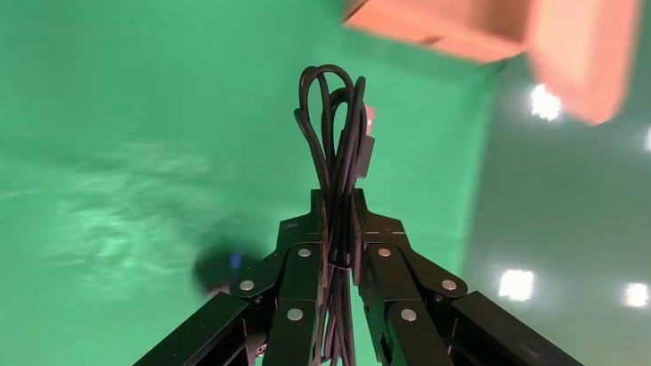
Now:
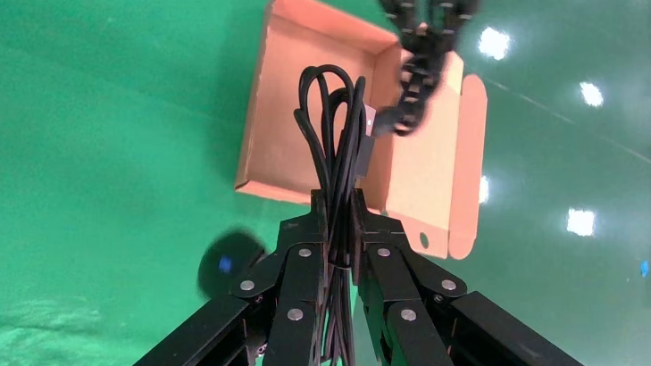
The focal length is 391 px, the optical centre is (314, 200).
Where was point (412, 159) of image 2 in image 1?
out of view
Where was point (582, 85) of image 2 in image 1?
out of view
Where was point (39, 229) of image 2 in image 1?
[136, 69]
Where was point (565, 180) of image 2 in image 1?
out of view
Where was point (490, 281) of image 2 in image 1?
[633, 161]
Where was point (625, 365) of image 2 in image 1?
out of view
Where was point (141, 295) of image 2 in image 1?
[248, 150]
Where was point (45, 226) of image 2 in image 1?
[141, 65]
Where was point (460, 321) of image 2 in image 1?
on the gripper
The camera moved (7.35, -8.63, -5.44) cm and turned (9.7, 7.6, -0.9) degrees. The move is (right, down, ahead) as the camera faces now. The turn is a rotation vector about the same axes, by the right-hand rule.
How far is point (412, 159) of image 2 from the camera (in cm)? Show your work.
In image 1: out of view, so can't triangulate
Estimated depth ≈ 54.5 cm
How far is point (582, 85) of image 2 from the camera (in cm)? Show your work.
In image 1: out of view, so can't triangulate
Estimated depth ≈ 79.2 cm
